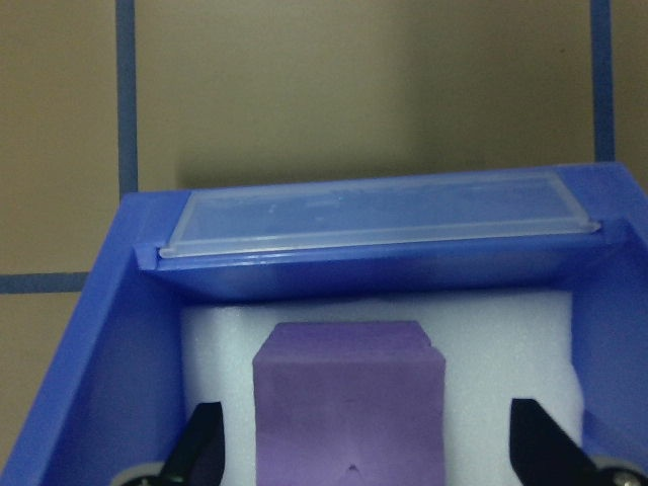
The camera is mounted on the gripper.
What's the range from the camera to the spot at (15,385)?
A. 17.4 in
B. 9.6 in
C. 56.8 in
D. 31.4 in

B

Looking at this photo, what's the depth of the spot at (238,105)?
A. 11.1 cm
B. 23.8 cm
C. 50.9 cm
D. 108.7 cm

B

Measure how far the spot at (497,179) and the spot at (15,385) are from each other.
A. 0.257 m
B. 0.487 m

A

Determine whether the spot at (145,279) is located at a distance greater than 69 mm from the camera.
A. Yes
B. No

A

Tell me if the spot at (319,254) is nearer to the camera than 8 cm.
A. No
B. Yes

A

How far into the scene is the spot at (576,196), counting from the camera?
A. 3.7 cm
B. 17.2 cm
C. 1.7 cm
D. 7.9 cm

B

